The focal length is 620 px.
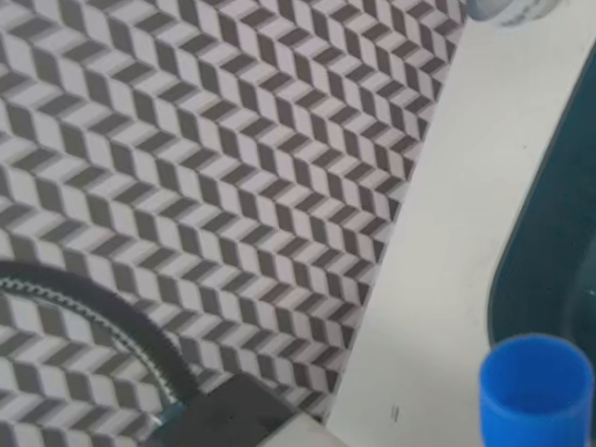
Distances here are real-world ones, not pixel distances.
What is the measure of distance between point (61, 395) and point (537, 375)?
2.104 ft

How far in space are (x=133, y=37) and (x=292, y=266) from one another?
25.9 cm

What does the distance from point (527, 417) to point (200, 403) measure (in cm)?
11.3

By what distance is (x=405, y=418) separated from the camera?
0.543 meters

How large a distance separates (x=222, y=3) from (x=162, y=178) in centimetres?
17.0

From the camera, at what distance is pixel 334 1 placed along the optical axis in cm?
68.2

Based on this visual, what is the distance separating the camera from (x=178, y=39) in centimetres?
64.7

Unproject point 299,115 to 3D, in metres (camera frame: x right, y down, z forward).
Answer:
(0.008, -0.107, 0.687)

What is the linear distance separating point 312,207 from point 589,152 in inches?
14.63

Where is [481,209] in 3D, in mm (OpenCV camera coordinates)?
(163, -10, 532)

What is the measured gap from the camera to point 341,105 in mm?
698

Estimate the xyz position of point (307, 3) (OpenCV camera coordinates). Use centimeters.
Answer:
(1.4, -21.9, 67.5)

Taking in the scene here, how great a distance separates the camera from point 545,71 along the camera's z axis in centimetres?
50.4

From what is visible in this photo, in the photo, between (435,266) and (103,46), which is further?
(103,46)

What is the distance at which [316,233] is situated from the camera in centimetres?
70.8

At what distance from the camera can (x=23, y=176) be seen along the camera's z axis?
0.632 meters

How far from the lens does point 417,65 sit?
716 millimetres

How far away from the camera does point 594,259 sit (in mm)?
379

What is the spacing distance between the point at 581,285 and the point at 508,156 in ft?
0.540
